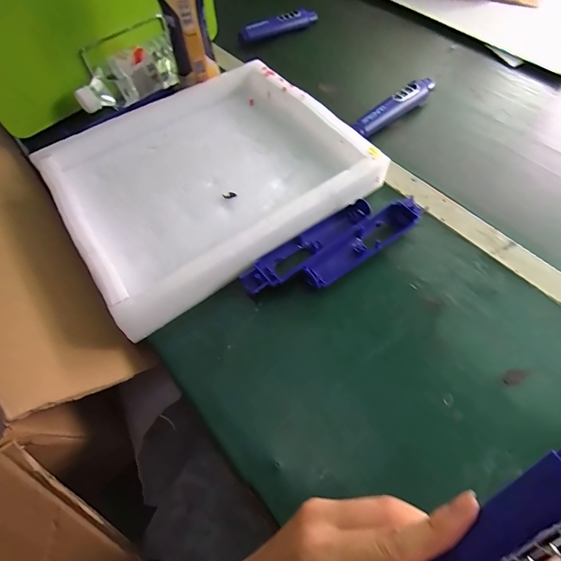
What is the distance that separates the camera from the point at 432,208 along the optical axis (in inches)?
15.64

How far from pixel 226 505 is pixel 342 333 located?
27.0cm

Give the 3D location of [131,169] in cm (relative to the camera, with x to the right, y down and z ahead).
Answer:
(-18.3, -13.6, 39.7)

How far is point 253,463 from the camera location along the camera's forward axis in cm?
27.1

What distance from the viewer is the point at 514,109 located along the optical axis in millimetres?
510

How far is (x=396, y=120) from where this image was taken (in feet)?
1.628

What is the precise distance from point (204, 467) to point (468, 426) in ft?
1.057

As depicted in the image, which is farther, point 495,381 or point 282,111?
point 282,111

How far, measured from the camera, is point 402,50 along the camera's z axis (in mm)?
626

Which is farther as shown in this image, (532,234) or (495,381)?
(532,234)

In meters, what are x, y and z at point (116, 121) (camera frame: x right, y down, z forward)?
(-0.226, -0.220, 0.446)

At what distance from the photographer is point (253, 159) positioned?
1.423 feet

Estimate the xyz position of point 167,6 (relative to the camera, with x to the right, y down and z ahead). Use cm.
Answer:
(-13.5, -32.8, 38.7)

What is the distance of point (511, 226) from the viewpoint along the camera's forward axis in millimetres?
465

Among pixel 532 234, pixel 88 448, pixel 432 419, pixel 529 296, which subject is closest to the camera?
pixel 432 419

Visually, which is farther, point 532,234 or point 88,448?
point 532,234

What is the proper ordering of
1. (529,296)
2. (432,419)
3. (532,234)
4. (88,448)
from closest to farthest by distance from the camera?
(432,419), (529,296), (88,448), (532,234)

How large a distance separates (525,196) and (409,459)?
0.415 m

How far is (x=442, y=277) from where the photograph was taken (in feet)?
1.175

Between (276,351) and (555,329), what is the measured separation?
280mm

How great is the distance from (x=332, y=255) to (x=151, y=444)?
0.372 m

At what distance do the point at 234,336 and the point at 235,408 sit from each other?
74mm

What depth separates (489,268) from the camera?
1.188 feet
